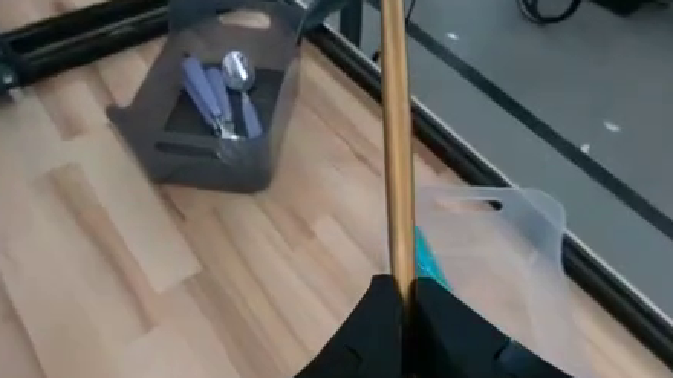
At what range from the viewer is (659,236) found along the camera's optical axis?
1471 millimetres

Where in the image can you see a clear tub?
(514, 247)

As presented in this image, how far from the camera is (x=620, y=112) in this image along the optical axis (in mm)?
1800

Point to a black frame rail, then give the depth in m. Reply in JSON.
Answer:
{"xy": [461, 161], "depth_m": 0.489}

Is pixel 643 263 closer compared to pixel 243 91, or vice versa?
pixel 243 91

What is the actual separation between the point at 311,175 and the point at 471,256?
17.2cm

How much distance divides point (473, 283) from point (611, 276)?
0.117 metres

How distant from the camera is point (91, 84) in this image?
21.92 inches

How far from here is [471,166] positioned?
1.592 ft

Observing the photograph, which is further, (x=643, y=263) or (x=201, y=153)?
(x=643, y=263)

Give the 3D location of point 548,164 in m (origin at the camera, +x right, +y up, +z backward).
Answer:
(0.714, 0.082, -1.635)

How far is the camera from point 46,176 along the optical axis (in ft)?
1.573

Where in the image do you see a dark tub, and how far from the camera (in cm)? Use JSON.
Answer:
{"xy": [219, 104], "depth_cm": 52.9}

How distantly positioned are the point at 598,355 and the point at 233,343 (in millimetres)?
293

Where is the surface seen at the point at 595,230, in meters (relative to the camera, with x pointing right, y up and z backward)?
(0.802, -0.127, -1.483)

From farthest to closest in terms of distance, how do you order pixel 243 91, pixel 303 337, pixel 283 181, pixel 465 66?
pixel 465 66 > pixel 243 91 > pixel 283 181 > pixel 303 337

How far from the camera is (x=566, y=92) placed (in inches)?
72.98

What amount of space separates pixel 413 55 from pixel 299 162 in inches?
61.91

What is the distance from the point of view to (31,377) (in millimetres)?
367

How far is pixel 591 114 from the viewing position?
5.870ft

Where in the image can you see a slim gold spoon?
(395, 101)
